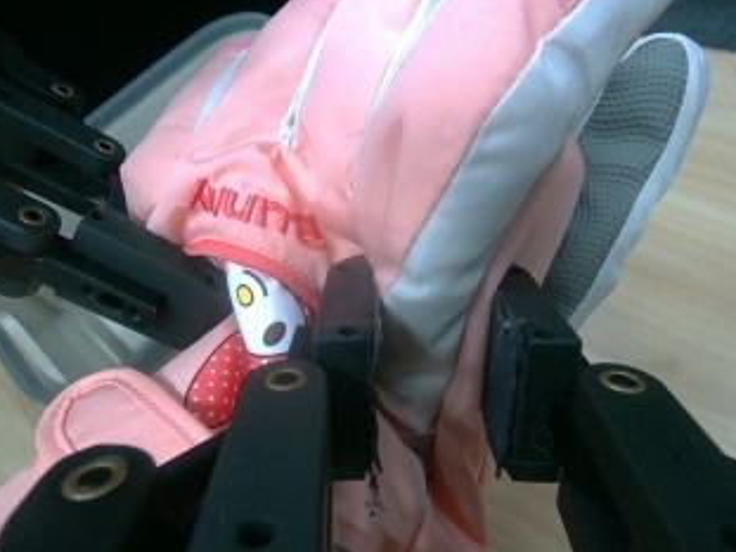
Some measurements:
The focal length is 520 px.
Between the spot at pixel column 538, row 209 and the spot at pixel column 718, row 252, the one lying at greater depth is the spot at pixel column 718, row 252.
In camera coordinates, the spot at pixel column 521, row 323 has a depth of 0.078 m.
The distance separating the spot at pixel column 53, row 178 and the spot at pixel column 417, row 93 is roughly 0.107 m.
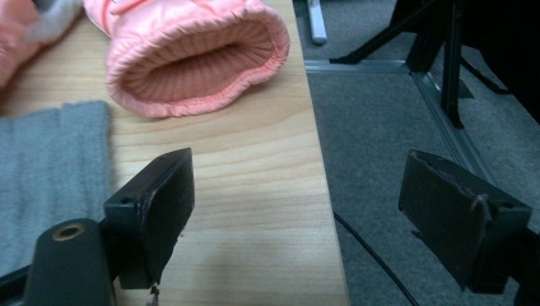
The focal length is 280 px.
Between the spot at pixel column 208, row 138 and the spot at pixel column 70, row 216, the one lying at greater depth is the spot at pixel column 208, row 138.
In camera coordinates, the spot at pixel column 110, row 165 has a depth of 0.134 m.
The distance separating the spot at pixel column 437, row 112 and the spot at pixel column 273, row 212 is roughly 1.141 m.
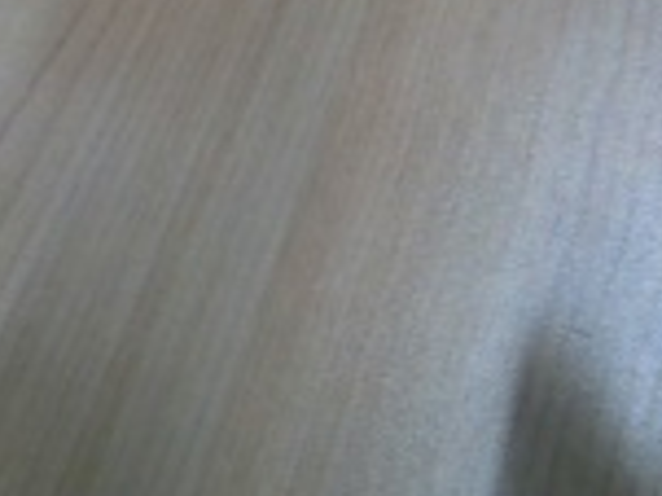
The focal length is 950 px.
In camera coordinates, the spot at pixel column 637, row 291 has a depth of 0.122 m.
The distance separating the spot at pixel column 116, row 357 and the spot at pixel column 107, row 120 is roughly 0.032 m.
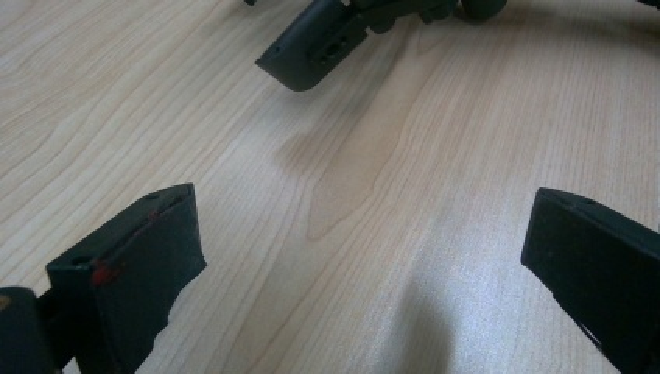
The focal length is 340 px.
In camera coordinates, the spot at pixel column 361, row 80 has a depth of 0.179 m.
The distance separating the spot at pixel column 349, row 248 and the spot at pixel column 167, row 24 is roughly 0.170 m.
